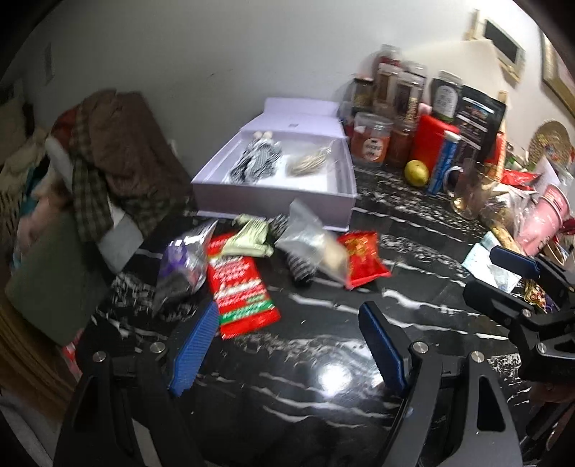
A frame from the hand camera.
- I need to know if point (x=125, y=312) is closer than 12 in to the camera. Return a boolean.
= true
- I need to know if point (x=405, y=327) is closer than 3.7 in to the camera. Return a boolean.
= false
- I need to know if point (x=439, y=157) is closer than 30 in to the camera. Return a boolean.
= true
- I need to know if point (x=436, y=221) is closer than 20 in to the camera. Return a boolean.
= true
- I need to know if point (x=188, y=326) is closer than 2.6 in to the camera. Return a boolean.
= false
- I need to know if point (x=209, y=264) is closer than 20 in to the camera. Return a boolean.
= true
